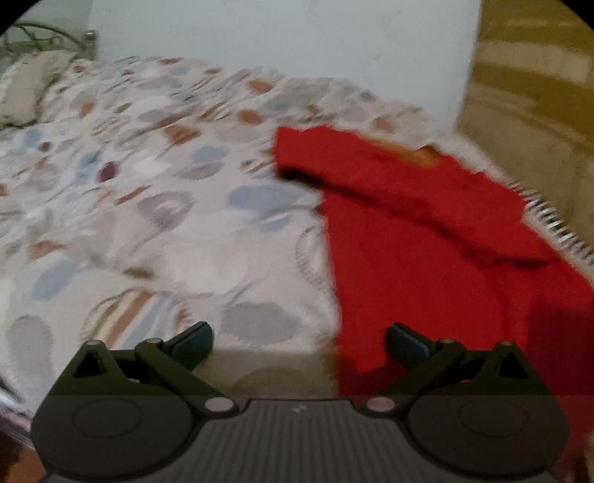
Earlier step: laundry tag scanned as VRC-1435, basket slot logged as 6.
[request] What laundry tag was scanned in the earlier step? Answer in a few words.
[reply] VRC-1435
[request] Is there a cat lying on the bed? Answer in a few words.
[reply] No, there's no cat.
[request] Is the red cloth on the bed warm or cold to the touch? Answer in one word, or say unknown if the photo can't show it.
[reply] Unknown
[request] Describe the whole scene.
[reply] A bed with a pale, patterned cover fills much of the view, and a piece of red cloth lies over its right side. Part of a metal headboard shows at the upper left, with a plain light wall behind the bed. Dark gripper fingers reach in from the bottom edge.
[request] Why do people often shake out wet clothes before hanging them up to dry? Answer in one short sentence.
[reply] Shaking them out helps reduce wrinkles as they dry.
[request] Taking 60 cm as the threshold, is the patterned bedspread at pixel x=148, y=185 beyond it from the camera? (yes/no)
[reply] no
